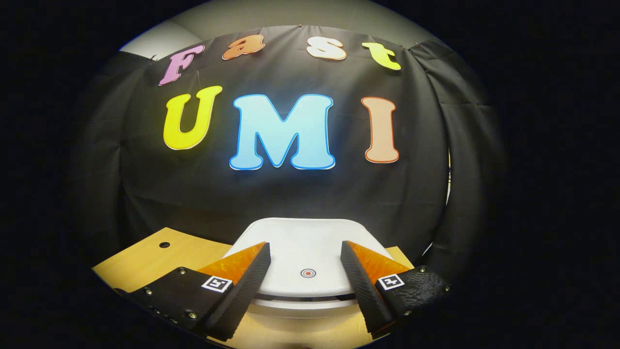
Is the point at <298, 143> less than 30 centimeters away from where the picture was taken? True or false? false
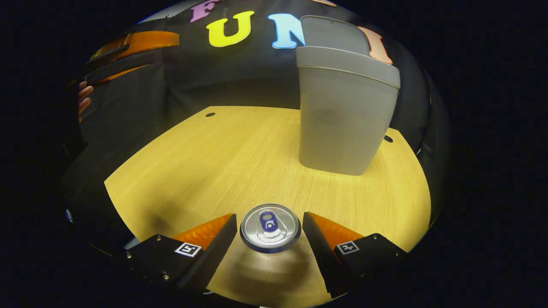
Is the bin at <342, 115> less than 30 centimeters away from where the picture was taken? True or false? true
